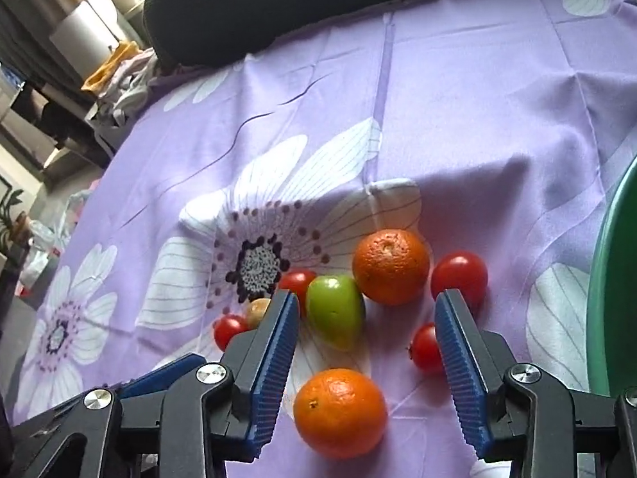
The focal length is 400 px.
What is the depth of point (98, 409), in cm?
6.0
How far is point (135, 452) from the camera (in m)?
0.06
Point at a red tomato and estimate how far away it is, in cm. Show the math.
Location: (459, 271)
Opposite edges: (433, 269), (486, 285)
Apparent size = √((486 - 433)² + (285 - 269)²) = 55 px
Real size ≈ 2.8 cm
Depth = focal length × real size / apparent size = 400 × 2.8 / 55 = 20.4 cm
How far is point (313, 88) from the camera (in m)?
0.40
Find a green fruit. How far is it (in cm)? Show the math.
Location: (335, 303)
Opposite edges: (335, 275), (335, 347)
Apparent size = 347 - 275 = 72 px
Real size ≈ 4.0 cm
Depth = focal length × real size / apparent size = 400 × 4.0 / 72 = 22.2 cm
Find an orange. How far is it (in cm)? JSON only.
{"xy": [338, 410], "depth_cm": 15.6}
